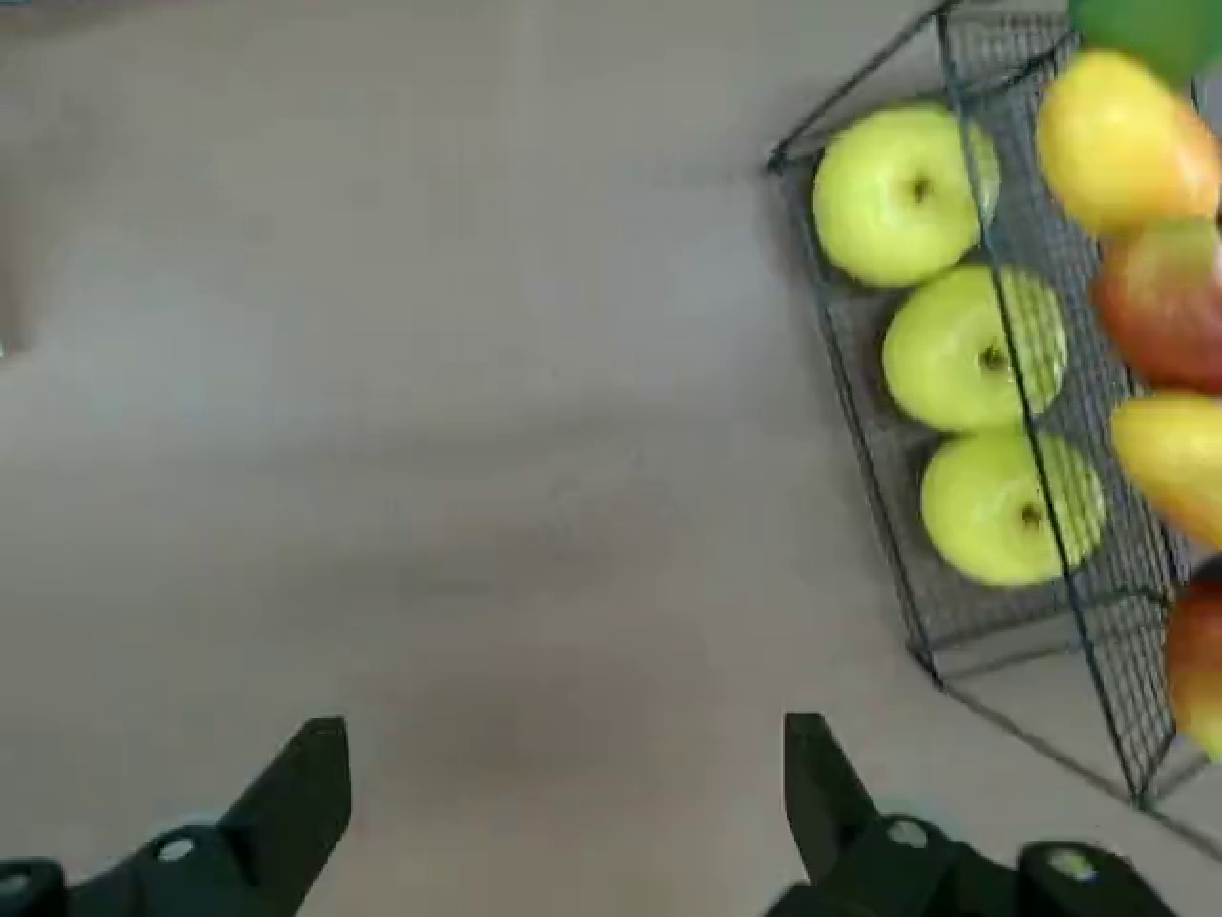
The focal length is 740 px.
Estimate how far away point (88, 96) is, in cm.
57.2
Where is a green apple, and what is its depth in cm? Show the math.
Position in the image: (898, 220)
Opposite edges: (875, 113), (909, 284)
Size in pixels = √((909 − 875)² + (284 − 113)²) = 174 px
Actual size ≈ 10.6 cm
Depth = focal length × actual size / size in pixels = 740 × 10.6 / 174 = 45.1 cm
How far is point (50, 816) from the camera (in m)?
0.672
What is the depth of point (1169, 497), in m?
0.372
